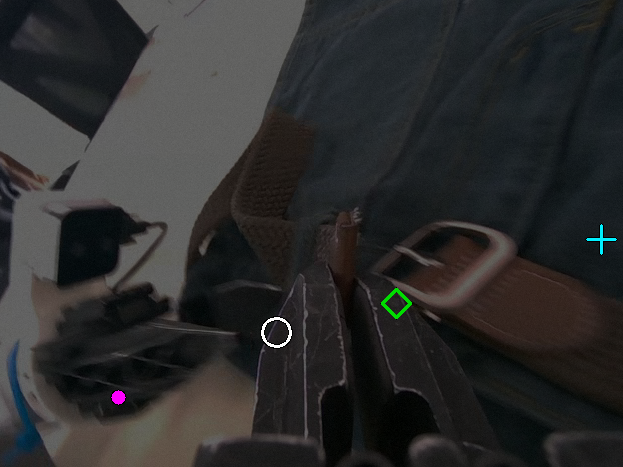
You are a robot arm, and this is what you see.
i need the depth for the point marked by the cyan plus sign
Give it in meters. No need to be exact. About 0.12 meters.
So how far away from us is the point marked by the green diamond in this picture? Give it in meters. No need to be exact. About 0.08 meters.
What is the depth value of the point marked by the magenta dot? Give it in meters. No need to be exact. About 0.17 meters.
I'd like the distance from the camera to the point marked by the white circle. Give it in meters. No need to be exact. About 0.07 meters.
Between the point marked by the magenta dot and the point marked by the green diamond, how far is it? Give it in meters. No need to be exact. About 0.14 meters.
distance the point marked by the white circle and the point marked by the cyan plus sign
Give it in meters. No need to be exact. About 0.11 meters.
